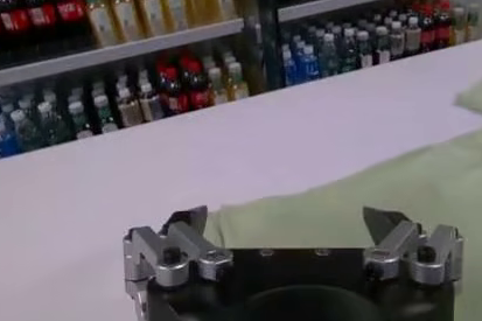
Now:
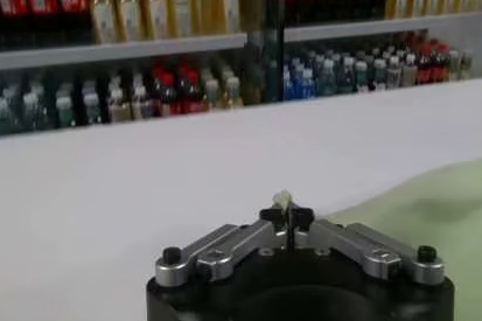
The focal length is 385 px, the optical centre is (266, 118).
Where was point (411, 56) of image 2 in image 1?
[414, 19]
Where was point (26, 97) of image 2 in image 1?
[40, 106]
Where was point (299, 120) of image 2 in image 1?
[280, 108]
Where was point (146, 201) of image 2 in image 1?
[133, 202]
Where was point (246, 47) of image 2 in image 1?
[244, 31]
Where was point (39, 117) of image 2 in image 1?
[55, 123]
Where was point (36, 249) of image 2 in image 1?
[38, 256]
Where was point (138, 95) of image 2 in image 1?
[144, 91]
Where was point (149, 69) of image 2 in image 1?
[154, 64]
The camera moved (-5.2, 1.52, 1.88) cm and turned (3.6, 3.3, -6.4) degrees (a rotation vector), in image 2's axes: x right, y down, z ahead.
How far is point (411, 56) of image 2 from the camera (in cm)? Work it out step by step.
In image 1: (414, 19)
Lens distortion: small
Corrected for the turn = (414, 19) rotated by (-3.6, -3.3, 6.4) degrees = (396, 61)
Disparity in x = 396 - 411 = -15 px
Pixels from centre = 396 - 266 = 130 px
Depth = (focal length * move right - pixels from centre * move ahead) / disparity = (385 * (-5.2) - 130 * 1.88) / (-15) = (-2002 - 244.4) / (-15) = -2246.4 / (-15) = 149.8 cm
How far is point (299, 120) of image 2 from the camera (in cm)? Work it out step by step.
In image 1: (280, 108)
Lens distortion: small
Corrected for the turn = (280, 108) rotated by (-3.6, -3.3, 6.4) degrees = (258, 133)
Disparity in x = 258 - 299 = -41 px
Pixels from centre = 258 - 266 = -8 px
Depth = (focal length * move right - pixels from centre * move ahead) / disparity = (385 * (-5.2) - (-8) * 1.88) / (-41) = (-2002 - (-15.04)) / (-41) = -1986.96 / (-41) = 48.5 cm
